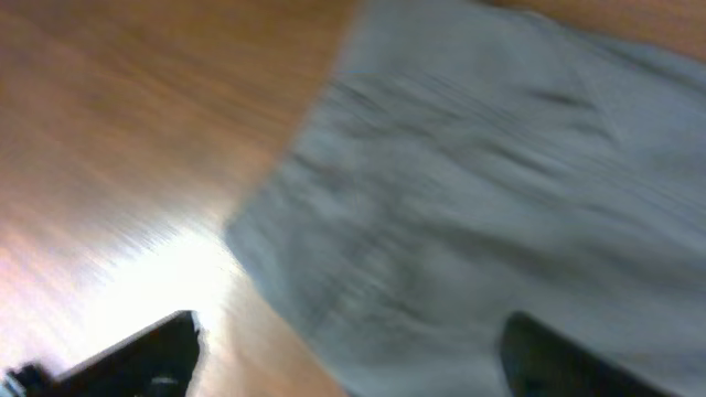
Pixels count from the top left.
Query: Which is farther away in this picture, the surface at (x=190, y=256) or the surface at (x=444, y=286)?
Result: the surface at (x=190, y=256)
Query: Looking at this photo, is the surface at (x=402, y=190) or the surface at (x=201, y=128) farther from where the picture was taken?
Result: the surface at (x=201, y=128)
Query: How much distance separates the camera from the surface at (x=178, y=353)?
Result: ~8.1 centimetres
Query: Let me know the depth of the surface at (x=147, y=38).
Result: ~33.0 centimetres
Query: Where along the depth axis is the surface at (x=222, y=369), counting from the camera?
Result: ~29.5 centimetres
